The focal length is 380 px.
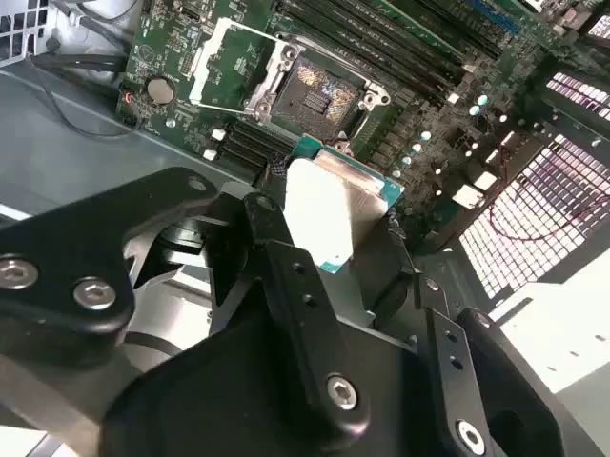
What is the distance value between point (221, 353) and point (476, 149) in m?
0.313

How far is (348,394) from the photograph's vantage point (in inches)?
2.48

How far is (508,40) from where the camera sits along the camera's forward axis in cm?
27.5

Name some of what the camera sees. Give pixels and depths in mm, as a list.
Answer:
- cpu cover (224, 62): 289 mm

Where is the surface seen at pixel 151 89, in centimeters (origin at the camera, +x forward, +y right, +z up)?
(29.6, -12.0, 10.9)

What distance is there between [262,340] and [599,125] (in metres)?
0.273

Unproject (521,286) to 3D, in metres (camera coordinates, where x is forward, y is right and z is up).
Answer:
(0.240, 0.140, -0.038)

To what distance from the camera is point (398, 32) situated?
0.894ft

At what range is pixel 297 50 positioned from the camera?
0.911 feet

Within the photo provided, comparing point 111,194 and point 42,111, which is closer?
point 111,194

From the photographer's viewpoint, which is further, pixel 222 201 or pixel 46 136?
pixel 46 136

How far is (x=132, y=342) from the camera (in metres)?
0.357

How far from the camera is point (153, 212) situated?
86 millimetres

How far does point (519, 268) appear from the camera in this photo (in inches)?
10.28

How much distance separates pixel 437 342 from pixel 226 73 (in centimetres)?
26.9

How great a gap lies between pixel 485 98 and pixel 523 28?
0.172ft

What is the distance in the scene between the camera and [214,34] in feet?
0.771

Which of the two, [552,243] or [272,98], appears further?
[272,98]
